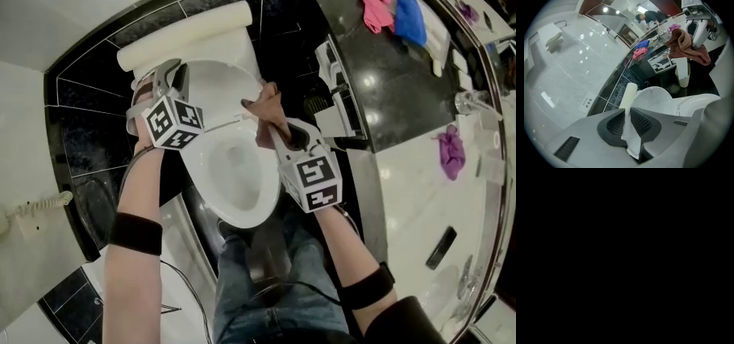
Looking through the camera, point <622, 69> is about 411 mm away.
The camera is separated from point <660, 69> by 389 mm.
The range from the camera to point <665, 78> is 929 mm.
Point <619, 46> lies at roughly 484 mm from the camera.
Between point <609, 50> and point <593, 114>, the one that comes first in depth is point <593, 114>.
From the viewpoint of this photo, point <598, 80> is 254 mm away.
